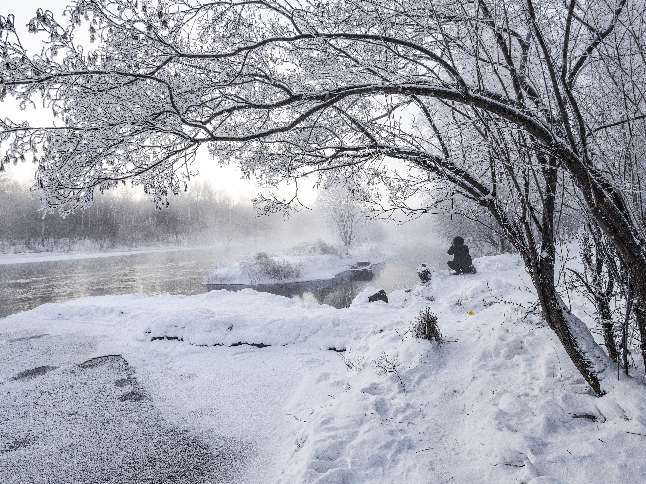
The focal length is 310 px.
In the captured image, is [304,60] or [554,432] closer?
[554,432]

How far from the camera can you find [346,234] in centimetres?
3421

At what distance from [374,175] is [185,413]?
430cm

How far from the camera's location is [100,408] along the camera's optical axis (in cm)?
422

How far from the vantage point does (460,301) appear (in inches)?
307

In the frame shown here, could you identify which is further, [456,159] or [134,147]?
[456,159]

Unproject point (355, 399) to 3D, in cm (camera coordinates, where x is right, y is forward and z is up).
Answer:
(38, 364, -185)

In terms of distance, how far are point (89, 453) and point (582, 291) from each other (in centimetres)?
579

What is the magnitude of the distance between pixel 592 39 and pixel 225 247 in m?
55.5

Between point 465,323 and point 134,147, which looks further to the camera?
point 465,323

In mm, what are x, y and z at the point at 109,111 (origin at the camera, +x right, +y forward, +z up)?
(-2106, 3041, 1289)

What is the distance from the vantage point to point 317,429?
10.8ft

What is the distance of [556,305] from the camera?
287 centimetres

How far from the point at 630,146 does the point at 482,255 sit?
2688 cm

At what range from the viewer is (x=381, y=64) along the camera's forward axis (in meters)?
3.44

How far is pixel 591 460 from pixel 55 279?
27.0 metres

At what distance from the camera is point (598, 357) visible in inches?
109

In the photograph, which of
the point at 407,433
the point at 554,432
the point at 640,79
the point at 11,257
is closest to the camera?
the point at 554,432

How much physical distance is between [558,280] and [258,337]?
5.27 meters

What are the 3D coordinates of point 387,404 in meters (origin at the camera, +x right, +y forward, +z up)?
(0.73, 3.51, -1.83)

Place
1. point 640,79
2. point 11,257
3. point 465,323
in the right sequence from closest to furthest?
point 640,79 < point 465,323 < point 11,257

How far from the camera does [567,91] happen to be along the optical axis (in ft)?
7.30

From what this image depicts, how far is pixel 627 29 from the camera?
7.90ft
